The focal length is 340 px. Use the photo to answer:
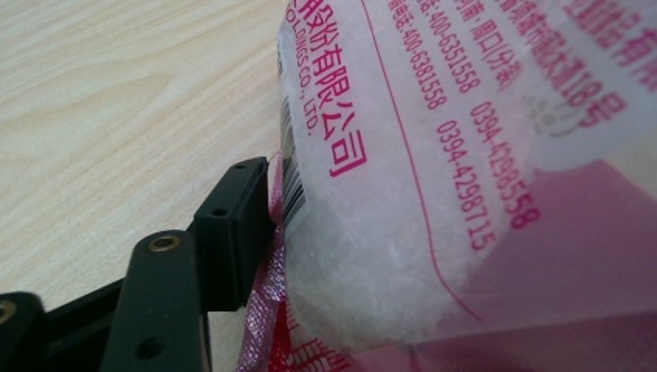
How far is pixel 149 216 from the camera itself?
4.27 inches

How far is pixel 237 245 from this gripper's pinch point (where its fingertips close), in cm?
5.0

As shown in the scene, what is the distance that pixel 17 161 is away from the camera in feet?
0.377

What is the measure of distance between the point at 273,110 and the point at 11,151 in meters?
0.092

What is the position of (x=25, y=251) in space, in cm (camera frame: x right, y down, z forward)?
(-9.2, 2.0, 10.1)

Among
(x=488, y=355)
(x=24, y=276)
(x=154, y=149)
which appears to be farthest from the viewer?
(x=154, y=149)

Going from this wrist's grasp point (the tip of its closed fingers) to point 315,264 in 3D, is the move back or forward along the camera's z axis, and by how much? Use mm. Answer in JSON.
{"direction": "back", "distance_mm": 39}

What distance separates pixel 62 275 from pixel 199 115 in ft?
0.222

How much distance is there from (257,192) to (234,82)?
0.233ft

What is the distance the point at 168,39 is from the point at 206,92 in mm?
38

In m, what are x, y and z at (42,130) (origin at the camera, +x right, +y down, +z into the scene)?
(-0.104, -0.020, 0.121)

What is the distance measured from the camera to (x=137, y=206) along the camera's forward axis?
110mm

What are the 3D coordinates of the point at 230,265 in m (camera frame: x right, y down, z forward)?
(-0.021, 0.017, 0.071)

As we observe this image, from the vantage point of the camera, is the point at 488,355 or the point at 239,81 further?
the point at 239,81

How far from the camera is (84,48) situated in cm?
14.2

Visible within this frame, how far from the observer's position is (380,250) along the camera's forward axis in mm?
63

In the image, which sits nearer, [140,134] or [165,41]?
[140,134]

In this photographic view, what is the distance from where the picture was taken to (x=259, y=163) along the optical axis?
9.0 cm

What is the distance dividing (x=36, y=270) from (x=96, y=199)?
2.6 cm

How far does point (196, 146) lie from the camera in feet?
0.399

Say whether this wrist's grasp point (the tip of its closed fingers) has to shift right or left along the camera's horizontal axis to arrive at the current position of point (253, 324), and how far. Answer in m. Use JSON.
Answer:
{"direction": "left", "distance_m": 0.028}

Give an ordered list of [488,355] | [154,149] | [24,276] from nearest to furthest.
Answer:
1. [488,355]
2. [24,276]
3. [154,149]

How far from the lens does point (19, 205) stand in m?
0.108

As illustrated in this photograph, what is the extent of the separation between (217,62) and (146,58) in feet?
0.099

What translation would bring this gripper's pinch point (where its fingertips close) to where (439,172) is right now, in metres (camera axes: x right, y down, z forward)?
(0.010, -0.004, -0.052)

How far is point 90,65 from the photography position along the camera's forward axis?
0.138 m

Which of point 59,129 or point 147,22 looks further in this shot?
point 147,22
